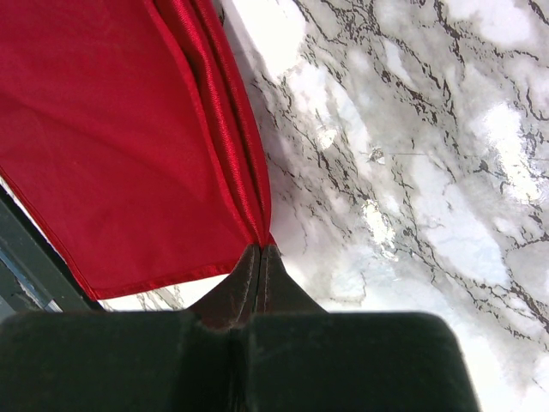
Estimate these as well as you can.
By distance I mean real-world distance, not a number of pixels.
The Euclidean distance from the point at (214, 118) to the point at (316, 50) measures 5.7 cm.
Between the napkin located at (112, 146) and the point at (214, 118), the greater distance from the camera belongs to the napkin located at (112, 146).
The point at (70, 275) lies at roughly 29.8 cm from the camera.
Of the two, the point at (274, 195) and the point at (348, 63), the farther is the point at (274, 195).
The point at (509, 33) is at a depth of 11.5 cm.
The depth of the point at (186, 118) is 17.3 cm.
In this image, the depth of the point at (316, 50) is roughly 14.0 cm.
The point at (70, 275) and the napkin located at (112, 146) sit about 16.1 cm from each other.
